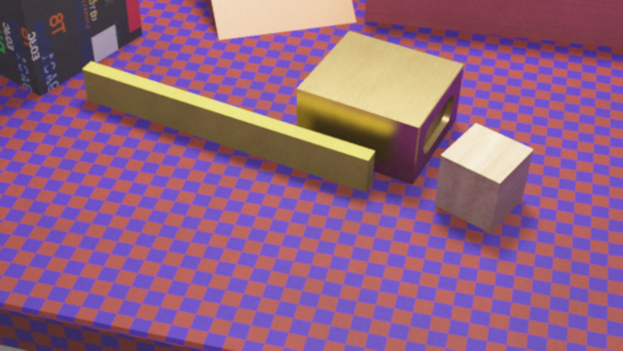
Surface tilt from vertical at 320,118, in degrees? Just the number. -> 0
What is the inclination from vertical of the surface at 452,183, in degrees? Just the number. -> 0
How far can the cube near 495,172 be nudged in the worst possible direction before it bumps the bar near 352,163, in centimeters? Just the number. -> 3.4
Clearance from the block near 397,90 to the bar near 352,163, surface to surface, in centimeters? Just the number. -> 0.8
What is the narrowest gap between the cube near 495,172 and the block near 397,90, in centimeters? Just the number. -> 1.7
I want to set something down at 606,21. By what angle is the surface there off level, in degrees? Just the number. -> 90
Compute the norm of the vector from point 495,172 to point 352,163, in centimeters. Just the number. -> 7.1
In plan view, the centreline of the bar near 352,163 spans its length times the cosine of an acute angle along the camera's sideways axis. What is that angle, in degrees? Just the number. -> 26
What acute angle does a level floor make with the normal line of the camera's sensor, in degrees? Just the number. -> 41
